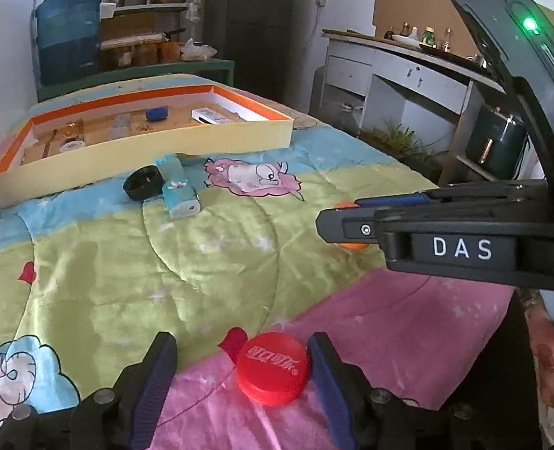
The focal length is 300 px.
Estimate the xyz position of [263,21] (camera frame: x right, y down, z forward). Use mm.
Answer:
(-48, -1578, 1878)

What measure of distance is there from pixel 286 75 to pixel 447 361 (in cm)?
257.3

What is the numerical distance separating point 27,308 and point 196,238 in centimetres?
10.9

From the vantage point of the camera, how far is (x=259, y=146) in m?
0.296

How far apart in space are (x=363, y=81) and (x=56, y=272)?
60.26 inches

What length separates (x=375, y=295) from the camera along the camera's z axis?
156 millimetres

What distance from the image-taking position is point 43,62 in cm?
71.3

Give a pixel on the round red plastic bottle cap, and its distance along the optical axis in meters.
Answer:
(272,368), 0.101 meters

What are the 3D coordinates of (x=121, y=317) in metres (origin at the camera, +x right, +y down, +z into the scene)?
(-0.073, 0.043, 0.120)

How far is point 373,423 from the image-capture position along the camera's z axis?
0.064 meters

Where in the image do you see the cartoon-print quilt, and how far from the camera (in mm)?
[103,263], 146 mm

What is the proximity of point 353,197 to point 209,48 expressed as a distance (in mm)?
1180

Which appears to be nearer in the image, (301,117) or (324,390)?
(324,390)

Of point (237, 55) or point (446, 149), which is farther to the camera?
point (237, 55)

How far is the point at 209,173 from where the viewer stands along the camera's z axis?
0.804 feet

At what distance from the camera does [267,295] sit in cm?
14.7

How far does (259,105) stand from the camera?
13.69 inches

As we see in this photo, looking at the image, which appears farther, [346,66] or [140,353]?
[346,66]

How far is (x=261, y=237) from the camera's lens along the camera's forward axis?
0.183 metres
